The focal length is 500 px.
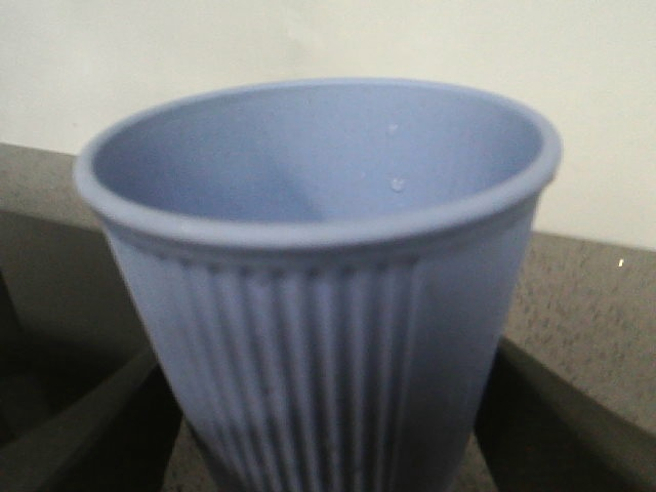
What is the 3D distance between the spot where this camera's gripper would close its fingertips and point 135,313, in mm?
155

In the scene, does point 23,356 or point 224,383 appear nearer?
point 224,383

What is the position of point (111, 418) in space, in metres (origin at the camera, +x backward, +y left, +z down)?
(-0.079, 0.034, 0.029)

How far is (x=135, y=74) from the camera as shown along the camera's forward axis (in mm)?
384

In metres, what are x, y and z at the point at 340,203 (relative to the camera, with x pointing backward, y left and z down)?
(-0.116, -0.002, -0.007)

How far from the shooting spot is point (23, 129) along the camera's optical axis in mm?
449

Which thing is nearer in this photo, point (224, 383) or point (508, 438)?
point (224, 383)

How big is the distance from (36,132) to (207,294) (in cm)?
46.6

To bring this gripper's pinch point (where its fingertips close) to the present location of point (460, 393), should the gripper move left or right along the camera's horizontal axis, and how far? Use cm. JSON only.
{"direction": "right", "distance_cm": 2.0}

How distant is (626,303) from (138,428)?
257 millimetres

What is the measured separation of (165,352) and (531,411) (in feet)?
0.203

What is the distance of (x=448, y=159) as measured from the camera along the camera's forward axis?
0.100m

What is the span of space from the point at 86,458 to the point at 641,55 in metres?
0.317

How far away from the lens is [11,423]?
7.30 inches

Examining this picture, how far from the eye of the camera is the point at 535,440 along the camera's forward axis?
3.36 inches

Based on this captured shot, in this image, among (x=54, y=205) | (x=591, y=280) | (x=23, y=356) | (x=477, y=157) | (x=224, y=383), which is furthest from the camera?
(x=54, y=205)

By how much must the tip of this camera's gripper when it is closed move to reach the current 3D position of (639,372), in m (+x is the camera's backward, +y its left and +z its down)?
(-0.104, -0.133, 0.028)

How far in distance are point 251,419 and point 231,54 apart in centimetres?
32.4

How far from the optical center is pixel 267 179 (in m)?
0.113

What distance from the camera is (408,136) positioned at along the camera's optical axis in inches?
4.10

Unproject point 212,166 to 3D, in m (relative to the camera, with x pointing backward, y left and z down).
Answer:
(-0.107, 0.025, -0.015)

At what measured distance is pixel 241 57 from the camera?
13.82 inches

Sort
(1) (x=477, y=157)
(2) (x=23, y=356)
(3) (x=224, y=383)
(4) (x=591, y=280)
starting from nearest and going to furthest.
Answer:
(3) (x=224, y=383), (1) (x=477, y=157), (2) (x=23, y=356), (4) (x=591, y=280)

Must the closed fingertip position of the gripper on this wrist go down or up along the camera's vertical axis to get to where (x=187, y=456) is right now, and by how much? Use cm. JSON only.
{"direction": "down", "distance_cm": 4.8}

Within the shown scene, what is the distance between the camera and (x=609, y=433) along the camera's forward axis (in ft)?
0.241

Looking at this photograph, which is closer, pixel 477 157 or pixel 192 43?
pixel 477 157

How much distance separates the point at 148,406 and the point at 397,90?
77 mm
